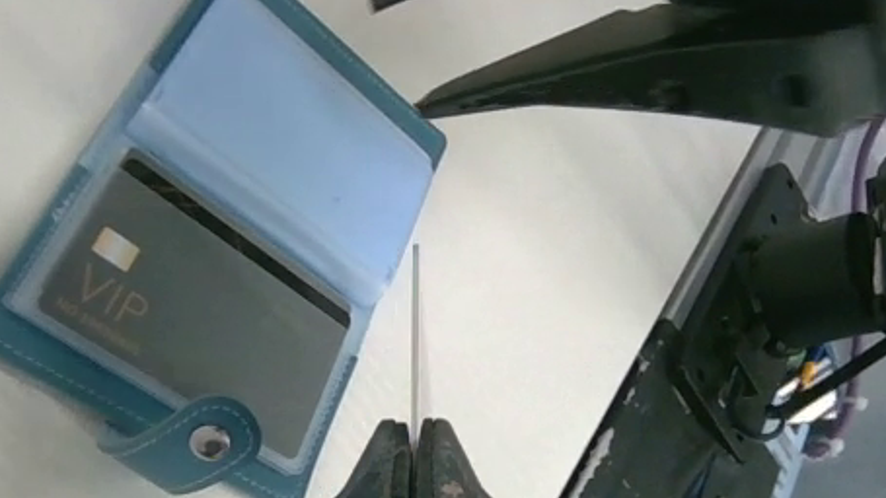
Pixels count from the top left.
- If a hook dragged the thin credit card located at 174,296 horizontally until it lined up with the picture's centre, would it move right or left? Answer in JSON.
- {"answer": "right"}
- If a gripper can open just wide enough to grasp the blue card holder located at 277,131, can it open wide enough to grasp the thin credit card located at 174,296? Answer in JSON.
- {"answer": "yes"}
- If your backpack had only a little room left, which would be harder to squeeze in: the thin credit card located at 174,296 or the blue card holder located at 277,131? Answer in JSON.
- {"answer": "the blue card holder"}
- To slide the thin credit card located at 174,296 toward the centre of the photo, which side of it should I push, right or left? Answer in JSON.
- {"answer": "left"}
- If this photo were cut into a left photo and a right photo, which one, left or right, would the blue card holder located at 277,131 mostly be missing from? Answer in JSON.
- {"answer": "right"}
